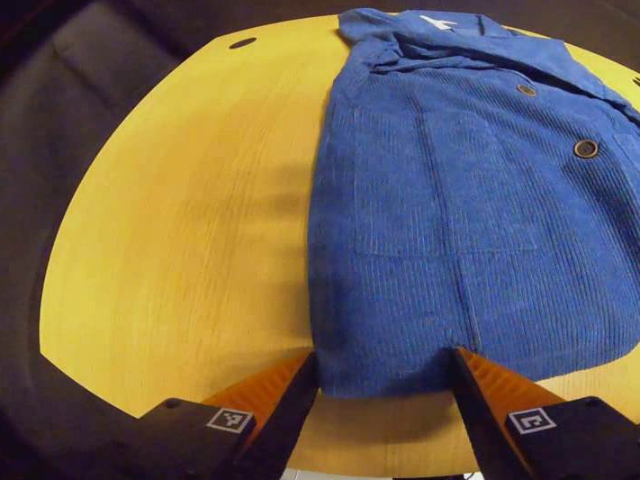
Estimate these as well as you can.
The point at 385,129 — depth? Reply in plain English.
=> About 0.212 m.
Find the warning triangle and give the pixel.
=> This image doesn't seem to have a warning triangle in it.
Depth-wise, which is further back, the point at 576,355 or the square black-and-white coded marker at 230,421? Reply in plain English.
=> The point at 576,355 lies farther out.
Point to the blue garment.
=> 483,215
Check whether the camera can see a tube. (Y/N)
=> N
